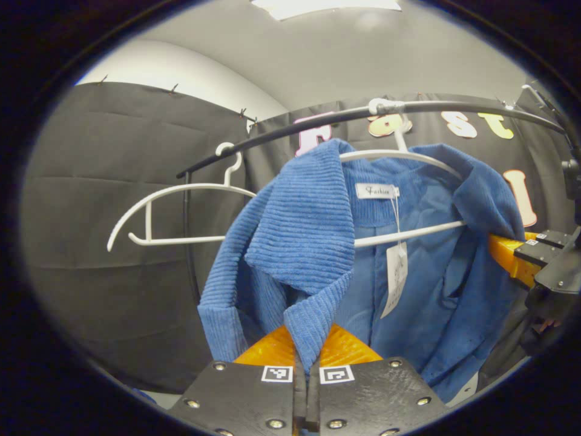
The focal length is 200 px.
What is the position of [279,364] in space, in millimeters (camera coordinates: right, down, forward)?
(-7, 84, 71)

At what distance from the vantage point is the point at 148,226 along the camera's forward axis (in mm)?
200

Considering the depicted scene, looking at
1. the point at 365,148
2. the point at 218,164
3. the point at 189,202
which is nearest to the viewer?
the point at 189,202

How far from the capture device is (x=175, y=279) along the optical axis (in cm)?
74.2

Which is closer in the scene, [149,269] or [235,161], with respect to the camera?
[149,269]

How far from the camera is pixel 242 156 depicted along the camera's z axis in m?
1.199

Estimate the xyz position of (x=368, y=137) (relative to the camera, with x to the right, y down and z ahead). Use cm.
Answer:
(39.2, -46.7, 84.8)

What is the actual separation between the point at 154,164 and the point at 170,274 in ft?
1.982

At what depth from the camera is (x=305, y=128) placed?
0.253m

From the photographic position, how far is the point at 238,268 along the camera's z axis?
0.143 meters

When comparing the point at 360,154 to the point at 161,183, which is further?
the point at 161,183

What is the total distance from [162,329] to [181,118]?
4.212 feet

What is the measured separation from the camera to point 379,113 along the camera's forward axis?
7.59 inches

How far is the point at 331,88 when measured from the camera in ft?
6.372

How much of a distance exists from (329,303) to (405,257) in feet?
0.426

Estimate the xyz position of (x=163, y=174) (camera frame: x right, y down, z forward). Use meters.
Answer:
(-0.636, -0.247, 0.787)

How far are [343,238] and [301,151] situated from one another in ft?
3.315

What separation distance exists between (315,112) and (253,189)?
68.3cm

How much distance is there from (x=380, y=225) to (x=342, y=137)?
91.9 cm

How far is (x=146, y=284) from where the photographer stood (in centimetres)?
62.3

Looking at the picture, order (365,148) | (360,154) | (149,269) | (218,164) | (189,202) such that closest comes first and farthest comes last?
(360,154) < (189,202) < (149,269) < (365,148) < (218,164)

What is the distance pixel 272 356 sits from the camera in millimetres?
79
